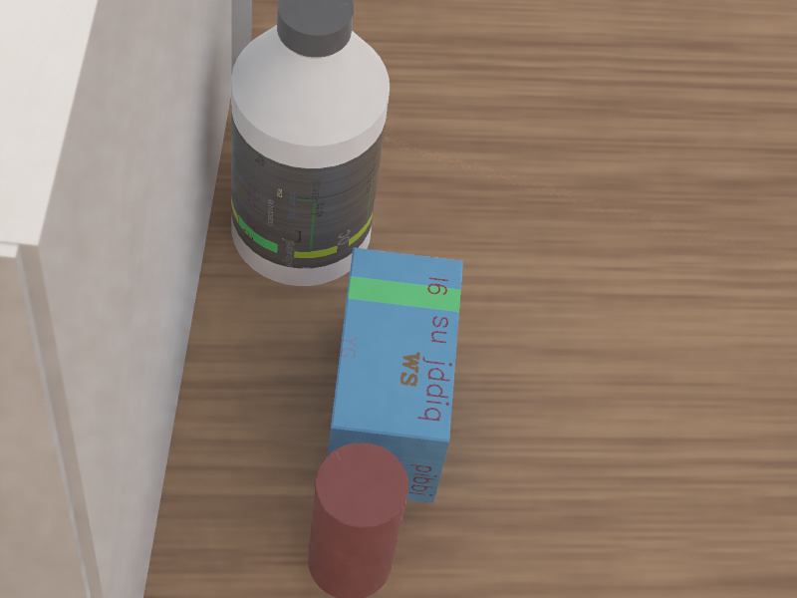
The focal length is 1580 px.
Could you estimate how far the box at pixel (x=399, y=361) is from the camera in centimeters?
roughly 64.6 centimetres

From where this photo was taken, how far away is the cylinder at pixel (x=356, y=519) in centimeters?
roughly 59.1 centimetres

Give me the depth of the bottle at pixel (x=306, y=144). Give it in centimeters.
roughly 64.1 centimetres

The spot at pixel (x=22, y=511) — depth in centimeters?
roughly 45.8 centimetres

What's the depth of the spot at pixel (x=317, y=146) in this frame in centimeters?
roughly 64.2 centimetres

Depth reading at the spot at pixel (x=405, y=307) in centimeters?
roughly 66.0 centimetres

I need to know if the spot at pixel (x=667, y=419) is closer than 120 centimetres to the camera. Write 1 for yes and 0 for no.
1

